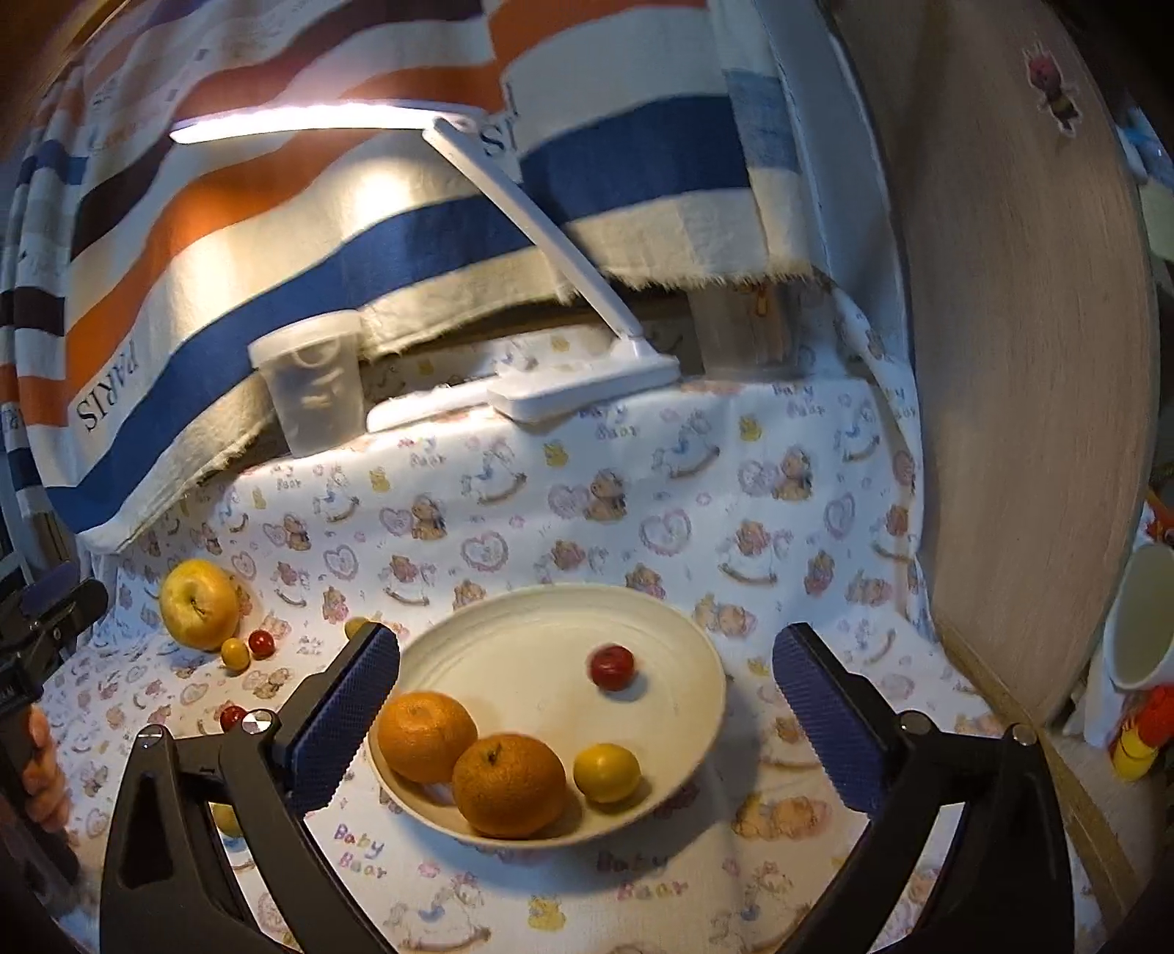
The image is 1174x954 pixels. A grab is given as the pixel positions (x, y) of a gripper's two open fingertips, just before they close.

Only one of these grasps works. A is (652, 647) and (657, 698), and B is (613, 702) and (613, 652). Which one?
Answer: B

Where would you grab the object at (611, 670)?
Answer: [[569, 682], [658, 668]]

